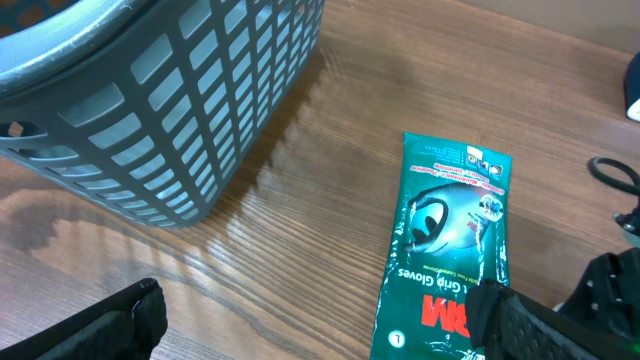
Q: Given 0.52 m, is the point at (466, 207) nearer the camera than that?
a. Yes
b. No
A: a
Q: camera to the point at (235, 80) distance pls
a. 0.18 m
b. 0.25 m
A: b
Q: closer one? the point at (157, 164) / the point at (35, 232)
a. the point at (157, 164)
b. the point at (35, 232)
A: a
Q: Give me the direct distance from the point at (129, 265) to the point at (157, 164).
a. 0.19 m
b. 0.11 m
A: a
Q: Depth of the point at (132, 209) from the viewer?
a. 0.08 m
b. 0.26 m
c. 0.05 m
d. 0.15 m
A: b
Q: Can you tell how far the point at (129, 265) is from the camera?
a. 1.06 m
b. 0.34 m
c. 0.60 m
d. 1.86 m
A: b
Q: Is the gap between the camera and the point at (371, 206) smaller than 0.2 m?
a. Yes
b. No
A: b
